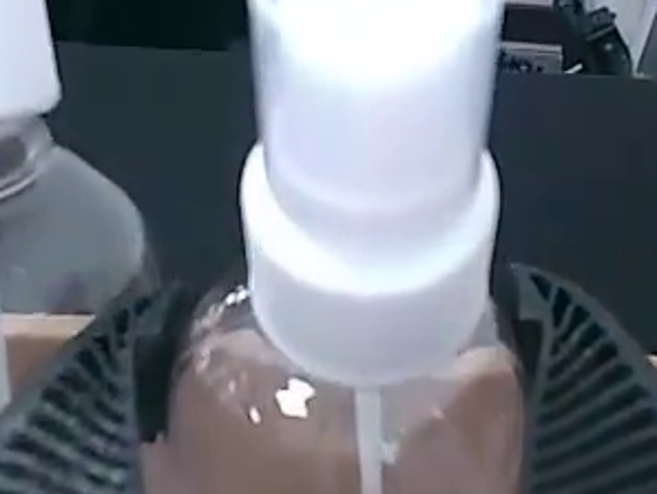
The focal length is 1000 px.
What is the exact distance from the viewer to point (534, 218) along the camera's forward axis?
248 millimetres

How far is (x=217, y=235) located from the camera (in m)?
0.239

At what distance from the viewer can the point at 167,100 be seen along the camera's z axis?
26.6 centimetres

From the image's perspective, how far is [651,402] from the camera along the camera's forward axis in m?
0.100

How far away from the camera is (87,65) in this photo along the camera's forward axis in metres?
0.273
